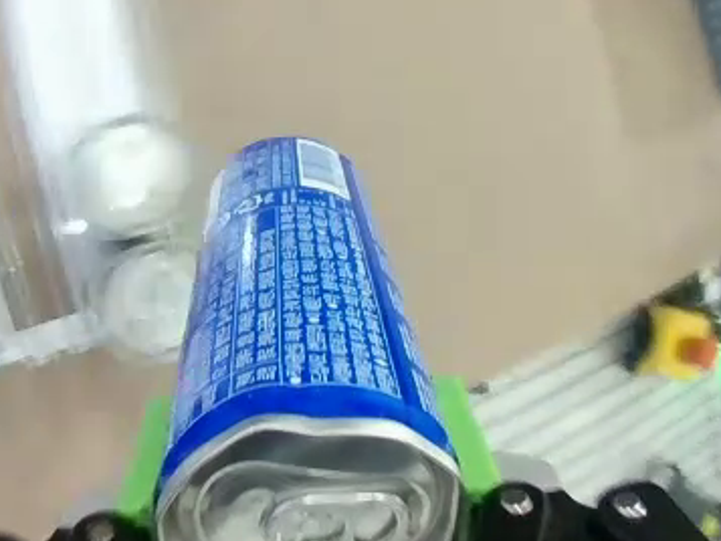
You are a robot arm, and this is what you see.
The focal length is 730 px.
The spot at pixel (451, 461) vs the spot at pixel (697, 495): is the first one farther from the camera?
Options: Yes | No
Answer: No
The spot at pixel (273, 362) vs the spot at pixel (180, 41): is the first one farther from the camera?
Options: Yes | No
Answer: No
The spot at pixel (639, 89) vs the spot at pixel (67, 241): is the first one farther from the camera?
Options: No | Yes
Answer: Yes
how far away is the spot at pixel (49, 323) from the camera in this shot
Options: 82 cm | 42 cm
Answer: 42 cm
How far is the spot at pixel (180, 41) from the spot at pixel (639, 89)?
Options: 26 cm | 40 cm
Answer: 40 cm
